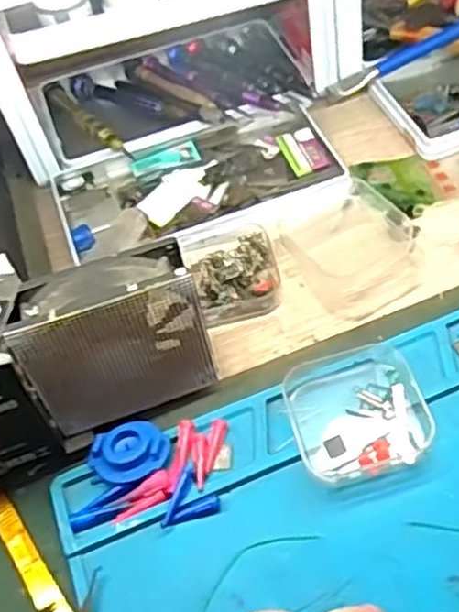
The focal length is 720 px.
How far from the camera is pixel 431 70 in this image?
1.691ft

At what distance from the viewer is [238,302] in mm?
401

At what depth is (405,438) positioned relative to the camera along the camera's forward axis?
330mm

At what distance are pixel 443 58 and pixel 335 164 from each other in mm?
143

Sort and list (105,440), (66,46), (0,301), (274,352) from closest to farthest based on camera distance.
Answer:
(0,301) → (105,440) → (274,352) → (66,46)

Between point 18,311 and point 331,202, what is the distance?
19.8 cm

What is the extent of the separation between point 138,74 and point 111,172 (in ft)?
0.285

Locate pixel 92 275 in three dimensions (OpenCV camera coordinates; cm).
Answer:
(-5.7, -1.3, 31.1)

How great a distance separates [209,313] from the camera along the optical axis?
15.76 inches

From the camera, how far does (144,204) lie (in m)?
0.466

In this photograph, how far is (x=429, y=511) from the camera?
0.310 meters

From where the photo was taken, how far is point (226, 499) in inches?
13.02

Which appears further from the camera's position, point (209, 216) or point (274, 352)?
point (209, 216)

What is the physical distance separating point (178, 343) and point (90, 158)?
0.185m

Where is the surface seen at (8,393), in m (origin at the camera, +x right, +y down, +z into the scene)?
(-0.091, 0.036, 0.310)

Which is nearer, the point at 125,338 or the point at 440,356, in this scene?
the point at 125,338

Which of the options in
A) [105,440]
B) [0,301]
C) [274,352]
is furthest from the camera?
[274,352]

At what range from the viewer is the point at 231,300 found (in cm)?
40.0

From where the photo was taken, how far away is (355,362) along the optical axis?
35.8cm

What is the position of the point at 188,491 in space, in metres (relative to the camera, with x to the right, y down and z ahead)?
(-0.018, 0.085, 0.333)

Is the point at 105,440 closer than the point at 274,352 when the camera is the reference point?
Yes

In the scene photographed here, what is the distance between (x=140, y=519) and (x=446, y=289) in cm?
20.2

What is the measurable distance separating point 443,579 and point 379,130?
0.994 feet
